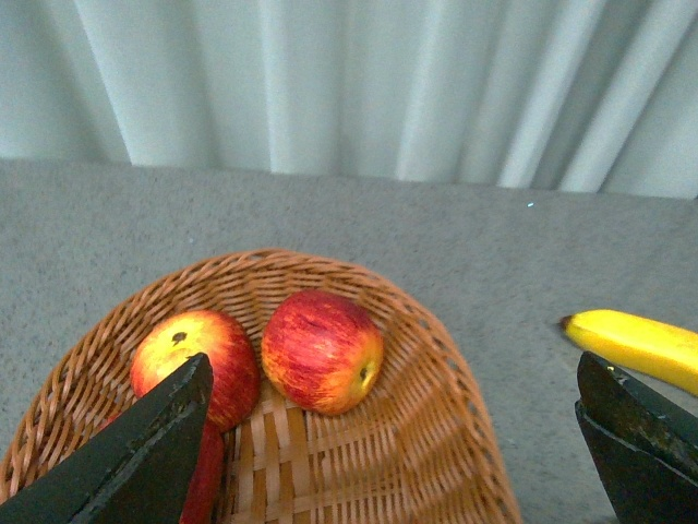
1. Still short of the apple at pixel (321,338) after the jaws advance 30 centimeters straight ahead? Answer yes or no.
no
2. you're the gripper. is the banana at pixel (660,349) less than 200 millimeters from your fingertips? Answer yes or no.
no
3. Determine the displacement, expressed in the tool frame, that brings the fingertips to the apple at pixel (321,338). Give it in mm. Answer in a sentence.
The hand-frame displacement from the fingertips to the apple at pixel (321,338) is 24 millimeters left, 86 millimeters down and 114 millimeters forward.
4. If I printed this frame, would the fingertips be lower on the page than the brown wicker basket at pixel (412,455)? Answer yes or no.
No.
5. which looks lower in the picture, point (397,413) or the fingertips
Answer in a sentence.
Point (397,413) is lower in the picture.
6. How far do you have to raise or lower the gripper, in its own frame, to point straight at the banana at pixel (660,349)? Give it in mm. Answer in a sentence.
The gripper's vertical error to the banana at pixel (660,349), expressed in its own frame, is 137 millimeters down.
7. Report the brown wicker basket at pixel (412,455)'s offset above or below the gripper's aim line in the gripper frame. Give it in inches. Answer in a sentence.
In the gripper frame, the vertical correction needed to align with the brown wicker basket at pixel (412,455) is 6.1 inches down.
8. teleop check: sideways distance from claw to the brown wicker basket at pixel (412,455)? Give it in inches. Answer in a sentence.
The left-right offset of the brown wicker basket at pixel (412,455) with respect to the end effector is 1.2 inches right.
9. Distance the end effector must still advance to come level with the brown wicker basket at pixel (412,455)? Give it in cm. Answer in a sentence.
Along where the gripper points, the separation between its tips and the brown wicker basket at pixel (412,455) is 8.9 centimeters.
